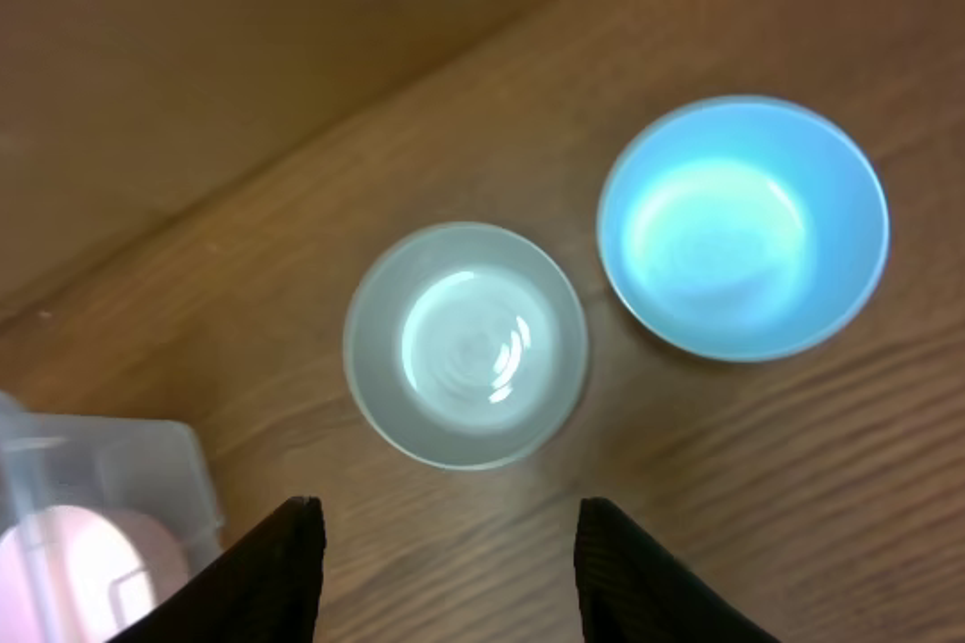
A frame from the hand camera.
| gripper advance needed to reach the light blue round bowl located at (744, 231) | 8.7 inches |
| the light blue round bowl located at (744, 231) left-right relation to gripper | right |
